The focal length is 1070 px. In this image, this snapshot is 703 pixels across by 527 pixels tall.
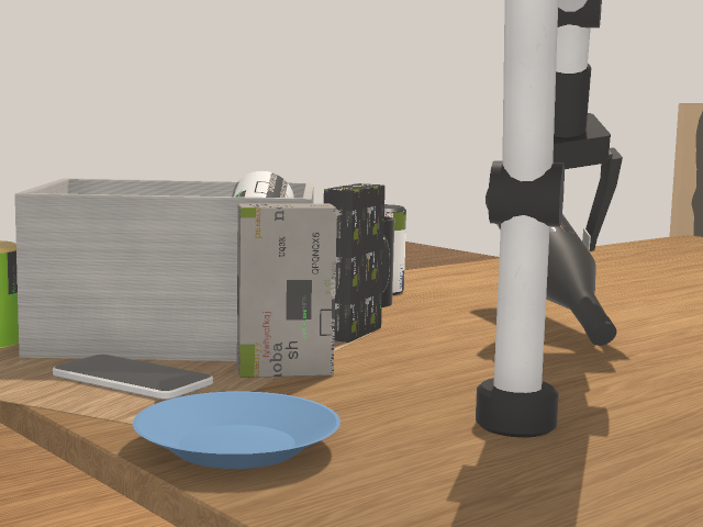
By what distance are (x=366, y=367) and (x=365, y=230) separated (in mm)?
185

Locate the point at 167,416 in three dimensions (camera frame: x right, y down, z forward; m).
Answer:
(-0.149, 0.124, 0.864)

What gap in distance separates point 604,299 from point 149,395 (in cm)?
76.0

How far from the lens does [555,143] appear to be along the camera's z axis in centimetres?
115.9

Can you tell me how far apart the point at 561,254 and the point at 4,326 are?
621mm

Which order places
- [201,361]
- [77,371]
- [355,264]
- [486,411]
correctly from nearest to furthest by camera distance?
[486,411] → [77,371] → [201,361] → [355,264]

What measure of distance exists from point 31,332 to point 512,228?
1.715 feet

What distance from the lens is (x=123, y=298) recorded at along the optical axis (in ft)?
3.585

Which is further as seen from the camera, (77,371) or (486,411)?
(77,371)

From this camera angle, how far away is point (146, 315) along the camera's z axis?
1.096 m

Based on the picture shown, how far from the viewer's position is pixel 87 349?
1.100m

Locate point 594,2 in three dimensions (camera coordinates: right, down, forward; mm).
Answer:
(242, -260, 1070)

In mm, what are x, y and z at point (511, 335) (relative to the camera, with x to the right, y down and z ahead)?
(131, 59, 883)

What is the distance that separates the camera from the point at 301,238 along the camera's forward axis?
1.031 m

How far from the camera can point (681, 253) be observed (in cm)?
197.1

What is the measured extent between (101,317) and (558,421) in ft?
1.554

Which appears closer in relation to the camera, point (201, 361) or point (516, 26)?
point (516, 26)

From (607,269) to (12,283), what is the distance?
3.304 ft

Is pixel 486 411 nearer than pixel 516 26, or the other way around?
pixel 516 26

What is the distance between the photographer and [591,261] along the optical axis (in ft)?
4.064

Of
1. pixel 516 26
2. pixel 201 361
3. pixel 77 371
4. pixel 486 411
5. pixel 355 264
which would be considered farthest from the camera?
pixel 355 264

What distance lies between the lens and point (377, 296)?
126.0cm

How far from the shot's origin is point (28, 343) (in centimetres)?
109.8
